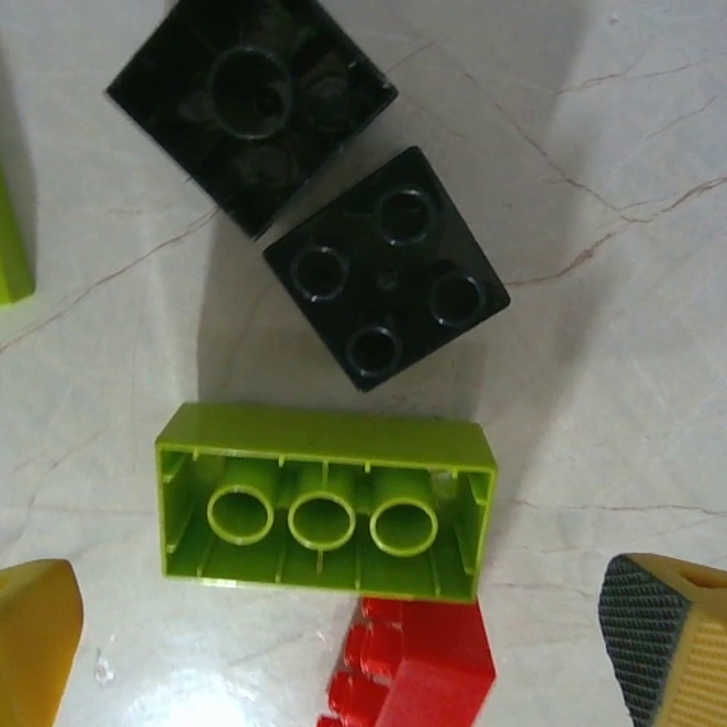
So the gripper opens to 6.9 cm. Is the lime eight-stud brick near (371,506) narrow enough for it?
(1) Yes (2) No
=> 1
What displacement of the lime eight-stud brick near (371,506), in camera-frame left/right, up/down and forward/back, would make it coincide with the red lego near (418,665)?
(1) right: 1 cm, then down: 3 cm, then back: 0 cm (2) right: 1 cm, then up: 3 cm, then back: 0 cm
=> 1
